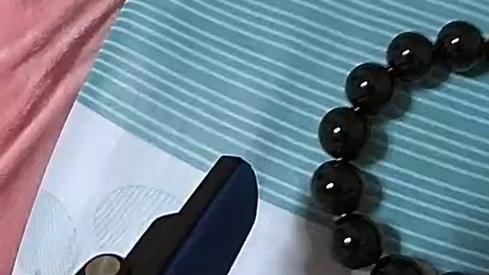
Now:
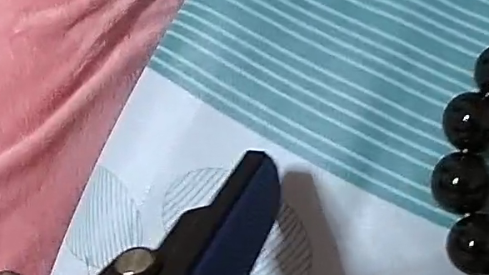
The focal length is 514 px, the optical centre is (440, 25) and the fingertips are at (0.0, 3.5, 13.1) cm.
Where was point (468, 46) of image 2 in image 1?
[346, 66]
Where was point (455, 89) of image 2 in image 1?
[331, 105]
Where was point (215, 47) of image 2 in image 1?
[131, 81]
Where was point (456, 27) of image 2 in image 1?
[335, 51]
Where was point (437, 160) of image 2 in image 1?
[315, 168]
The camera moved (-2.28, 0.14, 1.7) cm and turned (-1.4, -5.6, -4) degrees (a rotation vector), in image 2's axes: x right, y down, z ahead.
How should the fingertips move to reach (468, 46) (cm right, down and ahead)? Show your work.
Same point in image 1: (346, 66)
Lens distortion: small
With the camera's turn undone = (346, 66) rotated by (1.4, 5.6, 4) degrees = (395, 48)
Parallax in x = 395 - 468 = -73 px
Pixels from centre = 395 - 440 = -45 px
Depth = (focal length * move right - pixels from centre * move ahead) / parallax = (514 * (-2.28) - (-45) * 1.7) / (-73) = (-1171.92 - (-76.5)) / (-73) = -1095.42 / (-73) = 15.0 cm
Right of the camera = (x - centre x) * depth / focal length = (468 - 440) * 15.0 / 514 = 0.8 cm
Down from the camera = (y - centre y) * depth / focal length = (46 - 25) * 15.0 / 514 = 0.6 cm
Offset = (right, down, depth) - fingertips = (0.8, 0.6, 15.0) - (0.0, 3.5, 13.1) = (0.8, -2.9, 1.9) cm
Would closing now pinch that exact spot? no
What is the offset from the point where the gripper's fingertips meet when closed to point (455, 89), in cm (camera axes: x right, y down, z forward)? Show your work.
Same point in image 1: (331, 105)
Lens distortion: small
With the camera's turn undone = (331, 105) rotated by (1.4, 5.6, 4) degrees = (378, 85)
Parallax in x = 378 - 455 = -77 px
Pixels from centre = 378 - 440 = -62 px
Depth = (focal length * move right - pixels from centre * move ahead) / parallax = (514 * (-2.28) - (-62) * 1.7) / (-77) = (-1171.92 - (-105.4)) / (-77) = -1066.52 / (-77) = 13.9 cm
Right of the camera = (x - centre x) * depth / focal length = (455 - 440) * 13.9 / 514 = 0.4 cm
Down from the camera = (y - centre y) * depth / focal length = (89 - 25) * 13.9 / 514 = 1.7 cm
Offset = (right, down, depth) - fingertips = (0.4, 1.7, 13.9) - (0.0, 3.5, 13.1) = (0.4, -1.8, 0.8) cm
Would closing now pinch that exact spot? maybe
